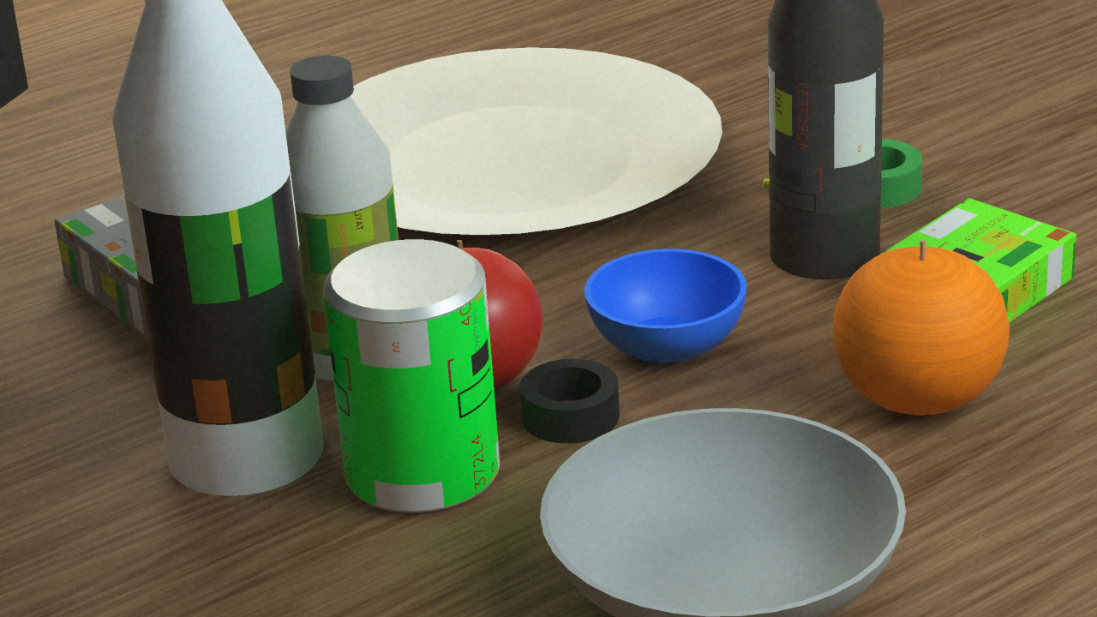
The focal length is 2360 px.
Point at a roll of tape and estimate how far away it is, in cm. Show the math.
Position in the image: (569, 415)
Edge pixels: (521, 404), (618, 397)
Span in pixels = √((618 − 521)² + (404 − 397)²) = 97 px
Actual span ≈ 4.7 cm
Distance from the camera = focal length × actual span / span in pixels = 2360 × 4.7 / 97 = 114.4 cm
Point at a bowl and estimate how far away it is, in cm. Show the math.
Position in the image: (666, 302)
Edge pixels: (587, 305), (743, 305)
Span in pixels = 743 − 587 = 156 px
Actual span ≈ 7.9 cm
Distance from the camera = focal length × actual span / span in pixels = 2360 × 7.9 / 156 = 119.5 cm
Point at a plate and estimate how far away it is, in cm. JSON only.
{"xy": [535, 137], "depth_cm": 143.3}
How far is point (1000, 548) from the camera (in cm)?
104.9
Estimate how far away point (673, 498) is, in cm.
107.8
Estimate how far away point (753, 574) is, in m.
1.035
